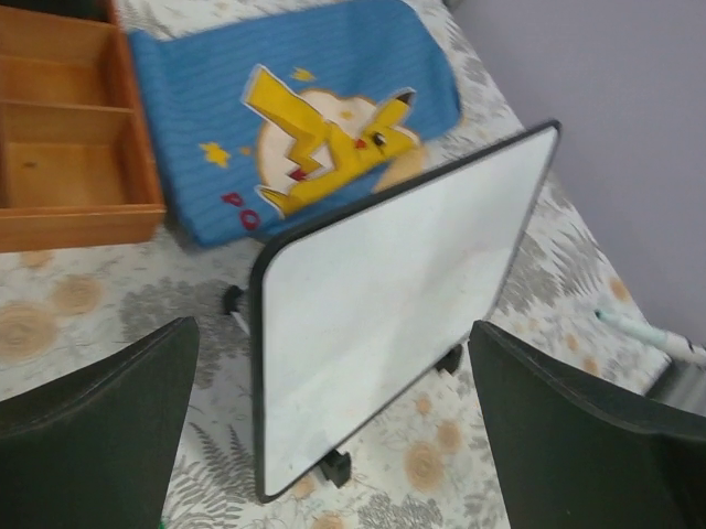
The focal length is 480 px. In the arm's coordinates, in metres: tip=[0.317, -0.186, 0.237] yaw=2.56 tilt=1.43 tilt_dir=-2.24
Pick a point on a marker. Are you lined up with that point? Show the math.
Marker: at (670, 342)
Where the gripper would land if it went straight down: (176, 446)
Error right in the picture ~ 0.166 m
Error up in the picture ~ 0.022 m
Picture right, in the arm's axes = (cos(yaw), sin(yaw)) = (cos(2.56), sin(2.56)) = (-0.836, 0.549)
Picture up, in the arm's axes = (-sin(yaw), cos(yaw)) = (-0.549, -0.836)
Move = error right * picture right + error up * picture up = 0.166 * (-0.836, 0.549) + 0.022 * (-0.549, -0.836) = (-0.151, 0.073) m
Target = tip + move = (0.317, -0.186) + (-0.151, 0.073) = (0.166, -0.113) m
Length of the move = sqrt((-0.151)**2 + 0.073**2) = 0.168 m
Lined up (within 0.02 m)? 0.168 >= 0.02, so no
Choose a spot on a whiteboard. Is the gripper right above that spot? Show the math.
Whiteboard: at (374, 281)
Where the gripper would land if it went straight down: (176, 446)
Error right in the picture ~ 0.065 m
Error up in the picture ~ 0.073 m
Picture right, in the arm's axes = (cos(yaw), sin(yaw)) = (cos(2.56), sin(2.56)) = (-0.836, 0.549)
Picture up, in the arm's axes = (-sin(yaw), cos(yaw)) = (-0.549, -0.836)
Move = error right * picture right + error up * picture up = 0.065 * (-0.836, 0.549) + 0.073 * (-0.549, -0.836) = (-0.094, -0.025) m
Target = tip + move = (0.317, -0.186) + (-0.094, -0.025) = (0.223, -0.211) m
Length of the move = sqrt((-0.094)**2 + (-0.025)**2) = 0.097 m
Lined up (within 0.02 m)? 0.097 >= 0.02, so no
